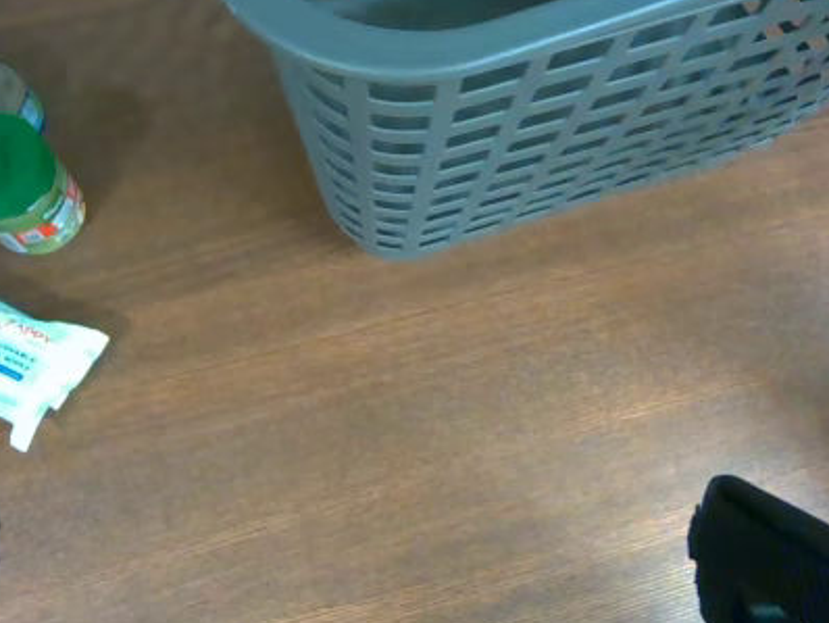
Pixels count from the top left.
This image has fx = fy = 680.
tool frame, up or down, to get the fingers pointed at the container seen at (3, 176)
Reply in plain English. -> For pointing at the container seen at (3, 176), the required vertical shift in the gripper's own frame is down.
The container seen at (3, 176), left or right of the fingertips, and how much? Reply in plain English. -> For the fingers to line up with the container seen at (3, 176), the hand should shift 22.6 centimetres to the left.
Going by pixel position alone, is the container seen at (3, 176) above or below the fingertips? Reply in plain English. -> The container seen at (3, 176) appears above the fingertips in the picture.
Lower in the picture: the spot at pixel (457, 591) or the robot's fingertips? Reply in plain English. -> In the picture, the spot at pixel (457, 591) appears lower than the robot's fingertips.
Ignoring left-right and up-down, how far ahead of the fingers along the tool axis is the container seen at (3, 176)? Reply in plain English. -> Along where the gripper points, the separation between its tips and the container seen at (3, 176) is 32.9 centimetres.
